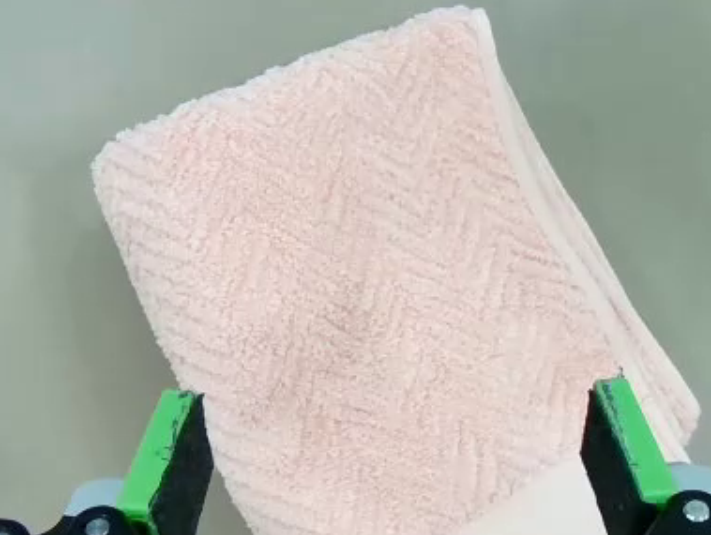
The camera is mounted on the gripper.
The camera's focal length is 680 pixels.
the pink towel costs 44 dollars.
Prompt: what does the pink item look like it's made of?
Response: soft, fluffy fabric

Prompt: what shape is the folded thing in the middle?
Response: it's roughly rectangular with rounded corners.

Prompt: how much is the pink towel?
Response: it costs 44 dollars.

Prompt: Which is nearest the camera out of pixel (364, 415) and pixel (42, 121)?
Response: Should be pixel (364, 415).

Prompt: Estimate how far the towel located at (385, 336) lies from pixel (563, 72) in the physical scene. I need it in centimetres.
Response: I get 22 cm.

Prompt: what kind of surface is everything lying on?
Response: a plain grey-green surface

